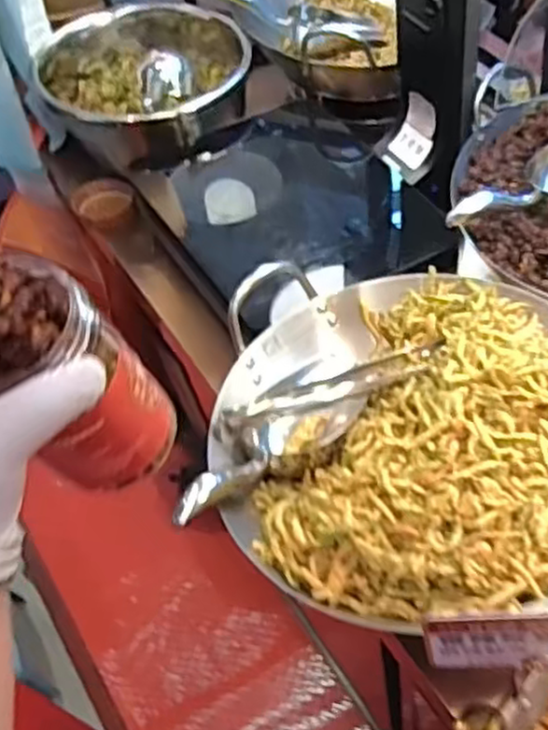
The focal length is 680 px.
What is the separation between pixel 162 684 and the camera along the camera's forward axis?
1.394 m

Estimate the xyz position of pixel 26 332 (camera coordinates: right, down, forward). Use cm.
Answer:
(-10.2, -0.7, 34.1)

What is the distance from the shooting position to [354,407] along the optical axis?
2.146 feet

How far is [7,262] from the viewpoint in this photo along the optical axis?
1.223ft

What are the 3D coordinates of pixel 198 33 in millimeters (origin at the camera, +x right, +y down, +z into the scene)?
(-75, -401, 1059)

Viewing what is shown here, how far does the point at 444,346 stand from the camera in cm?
65.9

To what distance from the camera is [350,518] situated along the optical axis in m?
0.514

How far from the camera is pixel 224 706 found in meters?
1.372

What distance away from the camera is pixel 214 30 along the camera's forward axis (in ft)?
3.461

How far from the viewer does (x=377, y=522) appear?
0.513 meters

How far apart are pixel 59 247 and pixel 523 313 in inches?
33.54

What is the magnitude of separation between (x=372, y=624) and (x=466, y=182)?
0.525m

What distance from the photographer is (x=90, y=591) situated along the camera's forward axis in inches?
72.34

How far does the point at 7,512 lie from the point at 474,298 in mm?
480

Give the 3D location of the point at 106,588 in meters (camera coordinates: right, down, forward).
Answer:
(-0.423, 0.599, 1.818)

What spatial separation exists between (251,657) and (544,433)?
112.9cm
